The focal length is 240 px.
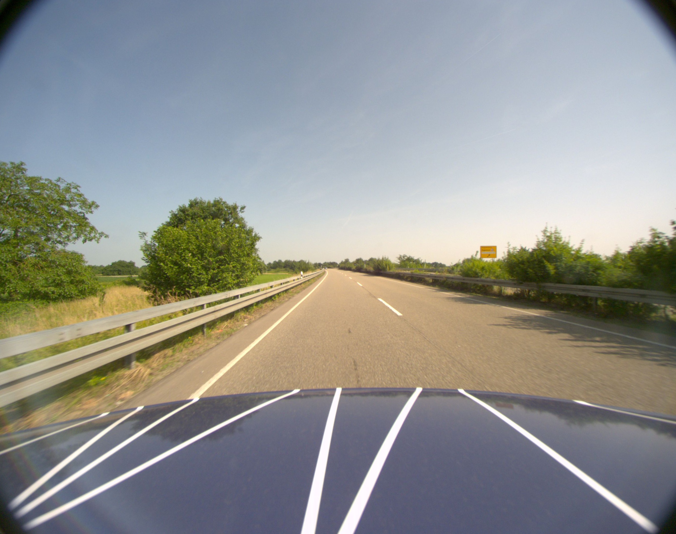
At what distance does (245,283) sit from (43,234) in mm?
21658

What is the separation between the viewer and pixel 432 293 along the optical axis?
1345 cm

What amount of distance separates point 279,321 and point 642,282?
30.1ft

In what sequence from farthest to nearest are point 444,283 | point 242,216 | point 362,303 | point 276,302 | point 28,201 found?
point 242,216, point 28,201, point 444,283, point 276,302, point 362,303

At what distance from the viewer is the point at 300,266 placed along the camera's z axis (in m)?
60.3

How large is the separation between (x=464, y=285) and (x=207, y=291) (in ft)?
43.6

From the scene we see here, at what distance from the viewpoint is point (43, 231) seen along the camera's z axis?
20286mm

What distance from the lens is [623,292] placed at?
6148mm

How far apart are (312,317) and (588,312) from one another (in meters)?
8.39

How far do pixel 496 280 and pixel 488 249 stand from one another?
86.9 ft

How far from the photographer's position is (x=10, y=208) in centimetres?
1863

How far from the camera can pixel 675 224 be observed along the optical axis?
16.7ft

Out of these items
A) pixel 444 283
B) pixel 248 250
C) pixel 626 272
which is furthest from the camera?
pixel 444 283

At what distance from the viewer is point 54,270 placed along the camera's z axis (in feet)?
63.7

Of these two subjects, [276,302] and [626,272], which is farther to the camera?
[276,302]

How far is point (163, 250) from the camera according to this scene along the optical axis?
968cm

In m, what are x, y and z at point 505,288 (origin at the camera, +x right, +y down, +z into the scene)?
(7.05, 0.80, 10.10)

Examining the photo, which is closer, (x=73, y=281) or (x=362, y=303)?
(x=362, y=303)

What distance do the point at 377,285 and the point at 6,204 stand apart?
97.3 feet

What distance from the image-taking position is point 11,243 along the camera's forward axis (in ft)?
58.8

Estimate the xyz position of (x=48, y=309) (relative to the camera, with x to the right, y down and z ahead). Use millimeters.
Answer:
(-22684, 3141, 18538)

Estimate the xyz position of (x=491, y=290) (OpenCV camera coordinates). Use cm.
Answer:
(756, 103, 1183)

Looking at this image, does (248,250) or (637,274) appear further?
(248,250)
